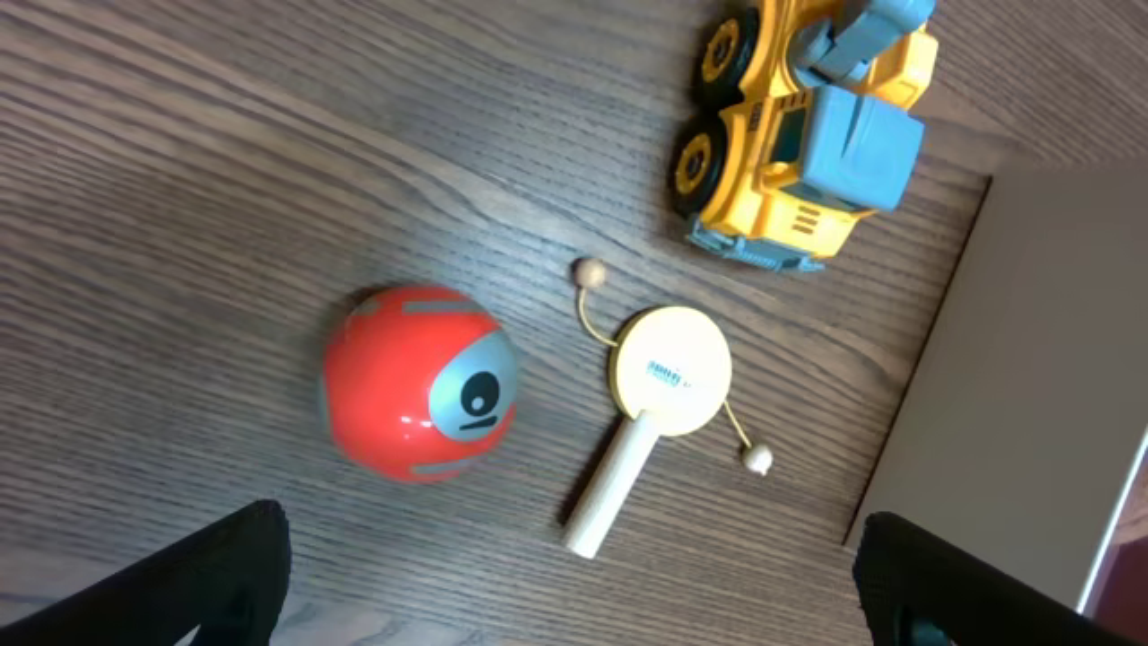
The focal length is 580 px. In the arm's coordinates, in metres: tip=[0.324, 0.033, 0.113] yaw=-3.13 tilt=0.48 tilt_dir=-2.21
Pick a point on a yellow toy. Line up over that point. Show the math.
Yellow toy: at (795, 162)
Spot straight below the gripper: (496, 422)
Gap right in the image ≈ 0.089 m
Gap up in the image ≈ 0.077 m
Image right, in the arm's axes = (cos(yaw), sin(yaw)) = (cos(-3.13), sin(-3.13)) = (-1.000, -0.012)
Image up, in the arm's axes = (-sin(yaw), cos(yaw)) = (0.012, -1.000)
Move = gap right · image right + gap up · image up = 0.089 · (-1.000, -0.012) + 0.077 · (0.012, -1.000) = (-0.088, -0.078) m
New position = tip + move = (0.324, 0.033) + (-0.088, -0.078) = (0.236, -0.045) m
Length of the move = √((-0.088)² + (-0.078)²) = 0.118 m
Lined up before the move (within 0.02 m)? 0.118 ≥ 0.02, so no
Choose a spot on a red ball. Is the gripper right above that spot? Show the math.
Red ball: at (420, 366)
Spot straight below the gripper: (496, 422)
Gap right in the image ≈ -0.021 m
Gap up in the image ≈ 0.018 m
Image right, in the arm's axes = (cos(yaw), sin(yaw)) = (cos(-3.13), sin(-3.13)) = (-1.000, -0.012)
Image up, in the arm's axes = (-sin(yaw), cos(yaw)) = (0.012, -1.000)
Move = gap right · image right + gap up · image up = -0.021 · (-1.000, -0.012) + 0.018 · (0.012, -1.000) = (0.021, -0.018) m
New position = tip + move = (0.324, 0.033) + (0.021, -0.018) = (0.345, 0.015) m
Length of the move = √(0.021² + (-0.018)²) = 0.028 m
Lined up (within 0.02 m)? 0.028 ≥ 0.02, so no
